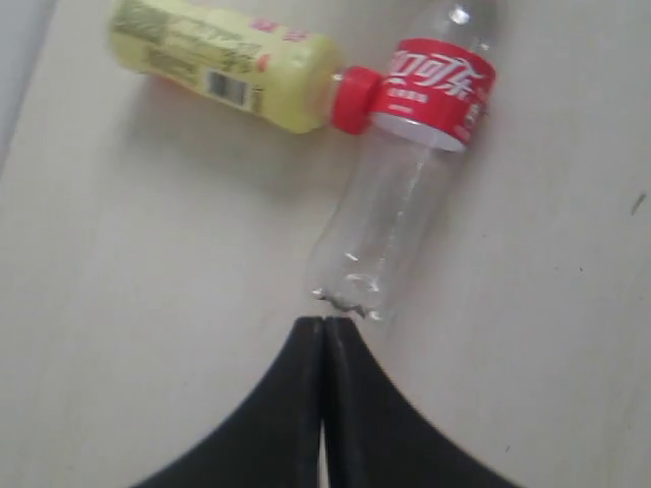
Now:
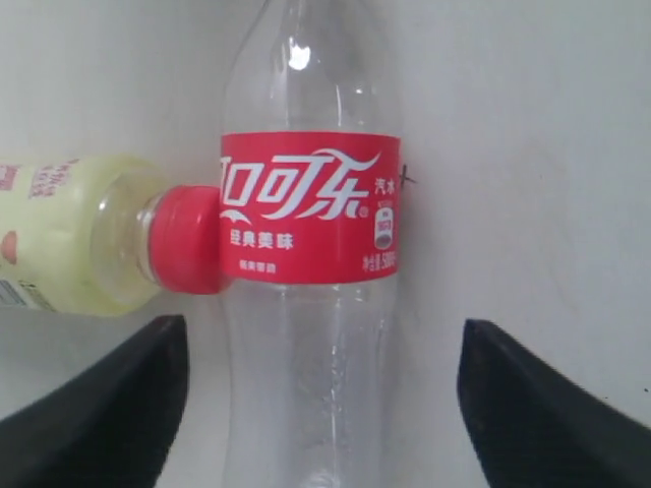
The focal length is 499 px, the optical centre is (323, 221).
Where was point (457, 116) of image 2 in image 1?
[529, 87]
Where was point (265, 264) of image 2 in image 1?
[406, 108]
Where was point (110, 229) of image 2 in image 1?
[317, 74]
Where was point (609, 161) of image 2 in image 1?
[607, 138]
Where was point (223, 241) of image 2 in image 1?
[380, 97]
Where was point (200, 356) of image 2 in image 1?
[314, 187]
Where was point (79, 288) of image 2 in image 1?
[287, 100]
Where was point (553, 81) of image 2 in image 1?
[592, 83]
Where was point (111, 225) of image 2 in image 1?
[318, 72]
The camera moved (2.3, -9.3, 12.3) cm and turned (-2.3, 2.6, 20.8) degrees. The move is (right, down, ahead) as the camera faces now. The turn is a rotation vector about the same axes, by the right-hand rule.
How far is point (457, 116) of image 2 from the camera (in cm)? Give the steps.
Same point in image 1: (529, 87)
Lens distortion: small
Without the rotation = (529, 87) rotated by (2.3, -2.6, -20.8) degrees = (442, 7)
Shift in y = 7 − 116 = -109 px
Pixels from centre = 7 − 221 = -214 px
Depth = (focal length × move down − pixels from centre × move ahead) / shift = (499 × (-9.3) − (-214) × 12.3) / (-109) = (-4640.7 − (-2632.2)) / (-109) = -2008.5 / (-109) = 18.4 cm
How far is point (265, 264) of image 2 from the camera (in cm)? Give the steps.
Same point in image 1: (406, 108)
Lens distortion: small
Without the rotation = (406, 108) rotated by (2.3, -2.6, -20.8) degrees = (335, 69)
Shift in y = 69 − 264 = -195 px
Pixels from centre = 69 − 221 = -152 px
Depth = (focal length × move down − pixels from centre × move ahead) / shift = (499 × (-9.3) − (-152) × 12.3) / (-195) = (-4640.7 − (-1869.6)) / (-195) = -2771.1 / (-195) = 14.2 cm
